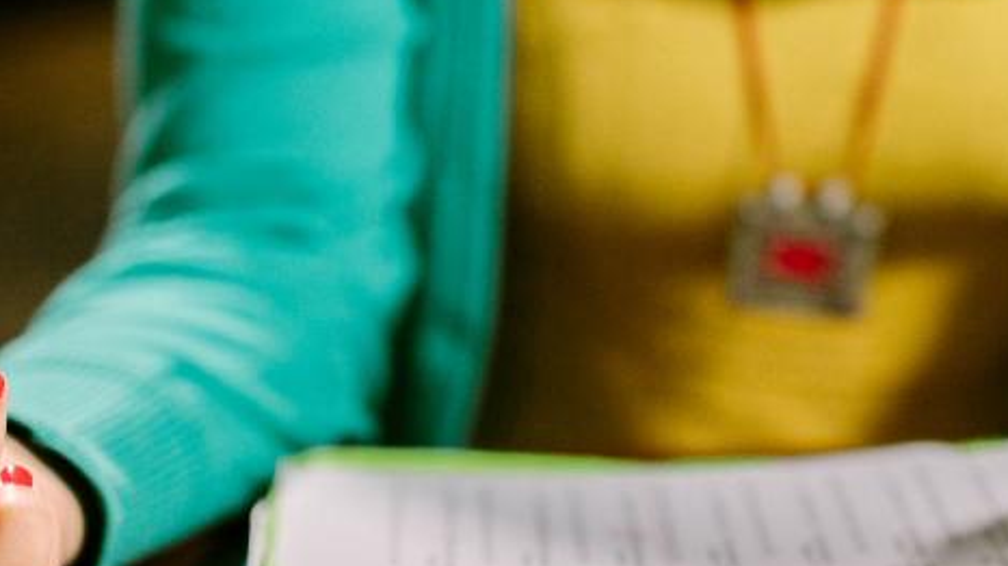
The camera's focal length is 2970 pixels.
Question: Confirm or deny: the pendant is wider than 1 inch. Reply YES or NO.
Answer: YES

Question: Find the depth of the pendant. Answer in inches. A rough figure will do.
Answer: 39

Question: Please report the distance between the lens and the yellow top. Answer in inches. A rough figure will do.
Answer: 39

